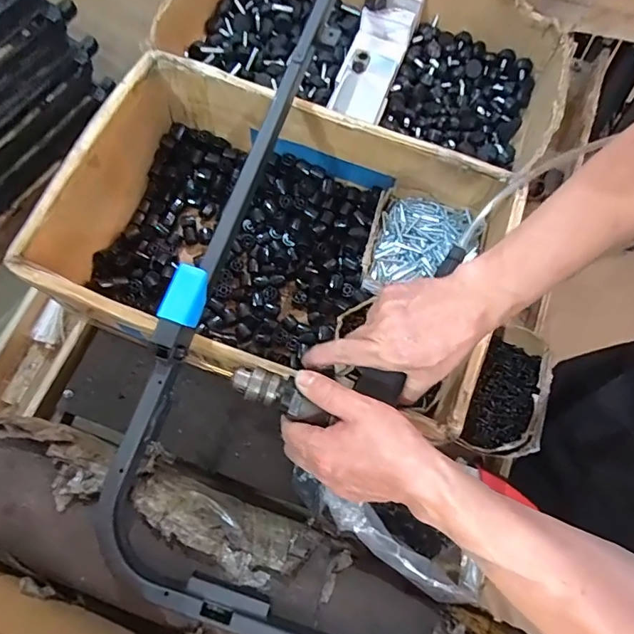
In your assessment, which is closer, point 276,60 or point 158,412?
point 158,412

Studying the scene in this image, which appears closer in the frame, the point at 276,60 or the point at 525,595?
the point at 525,595

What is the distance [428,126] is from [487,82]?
15.4 centimetres

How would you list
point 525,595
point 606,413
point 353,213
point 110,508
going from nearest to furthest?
point 525,595, point 110,508, point 606,413, point 353,213

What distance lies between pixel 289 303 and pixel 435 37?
53.0 cm

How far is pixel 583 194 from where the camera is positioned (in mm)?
366

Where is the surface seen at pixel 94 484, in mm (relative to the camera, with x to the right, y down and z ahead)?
(-206, 155, 431)

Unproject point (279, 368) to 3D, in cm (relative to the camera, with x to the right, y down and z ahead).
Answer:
(-3.9, 5.3, 48.2)

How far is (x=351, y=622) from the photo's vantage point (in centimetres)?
41.2

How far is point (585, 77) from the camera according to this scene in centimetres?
91.6

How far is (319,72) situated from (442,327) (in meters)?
0.579

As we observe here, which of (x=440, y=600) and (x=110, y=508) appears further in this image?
(x=440, y=600)

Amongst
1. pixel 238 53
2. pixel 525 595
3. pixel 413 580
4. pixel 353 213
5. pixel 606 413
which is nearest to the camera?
pixel 525 595

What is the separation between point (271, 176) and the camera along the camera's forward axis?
709 millimetres

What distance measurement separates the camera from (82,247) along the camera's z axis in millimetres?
611

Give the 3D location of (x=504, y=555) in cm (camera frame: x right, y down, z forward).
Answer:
(14.3, 18.2, 35.3)

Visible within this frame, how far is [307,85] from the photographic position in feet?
2.590

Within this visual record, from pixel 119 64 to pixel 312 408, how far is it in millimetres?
1791

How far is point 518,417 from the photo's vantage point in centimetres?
63.0

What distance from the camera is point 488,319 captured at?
406mm

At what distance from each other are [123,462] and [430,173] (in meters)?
0.500

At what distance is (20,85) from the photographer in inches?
49.25

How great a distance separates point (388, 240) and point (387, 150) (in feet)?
0.400
